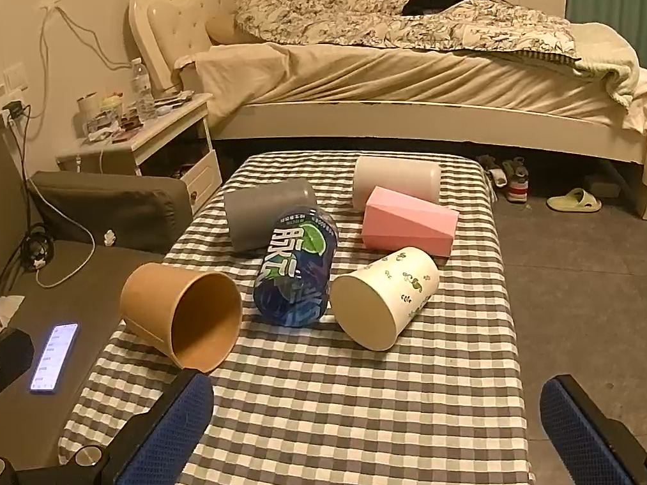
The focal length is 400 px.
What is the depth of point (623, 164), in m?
1.55
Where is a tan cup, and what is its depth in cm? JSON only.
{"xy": [192, 331], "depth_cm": 34.6}
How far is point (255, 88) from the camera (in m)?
1.33
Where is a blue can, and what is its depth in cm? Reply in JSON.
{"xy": [291, 284], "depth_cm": 32.2}
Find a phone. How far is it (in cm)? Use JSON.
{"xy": [50, 365], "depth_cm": 51.8}
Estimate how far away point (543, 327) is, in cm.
100.6
